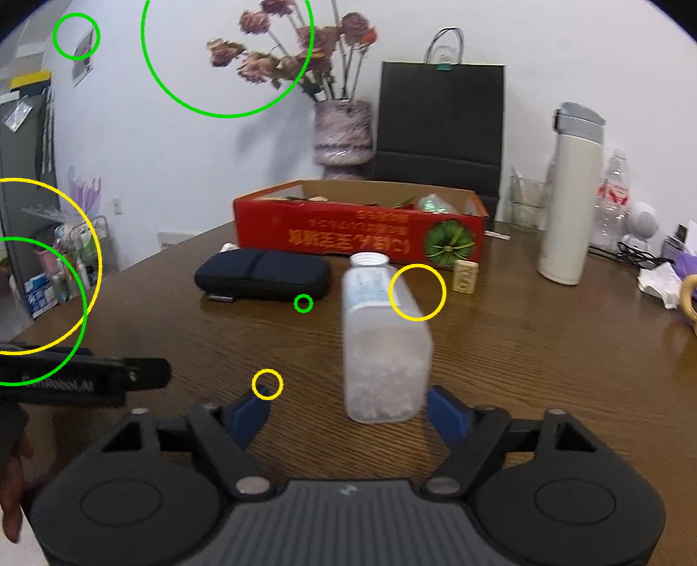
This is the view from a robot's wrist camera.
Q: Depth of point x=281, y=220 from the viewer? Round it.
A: about 39 cm
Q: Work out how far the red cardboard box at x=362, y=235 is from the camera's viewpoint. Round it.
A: about 37 cm
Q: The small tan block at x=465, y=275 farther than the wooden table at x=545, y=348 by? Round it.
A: about 8 cm
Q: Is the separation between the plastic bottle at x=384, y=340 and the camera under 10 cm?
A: no
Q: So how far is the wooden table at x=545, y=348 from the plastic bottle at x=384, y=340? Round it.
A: about 17 cm
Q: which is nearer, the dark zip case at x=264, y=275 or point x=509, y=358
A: point x=509, y=358
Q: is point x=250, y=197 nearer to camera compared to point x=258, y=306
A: no
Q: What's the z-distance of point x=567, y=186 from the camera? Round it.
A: about 30 cm
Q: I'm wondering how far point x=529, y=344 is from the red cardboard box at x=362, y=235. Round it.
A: about 22 cm
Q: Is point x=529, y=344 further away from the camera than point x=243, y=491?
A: yes
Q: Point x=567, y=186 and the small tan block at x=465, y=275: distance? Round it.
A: about 18 cm
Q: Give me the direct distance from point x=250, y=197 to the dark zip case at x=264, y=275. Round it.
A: about 20 cm
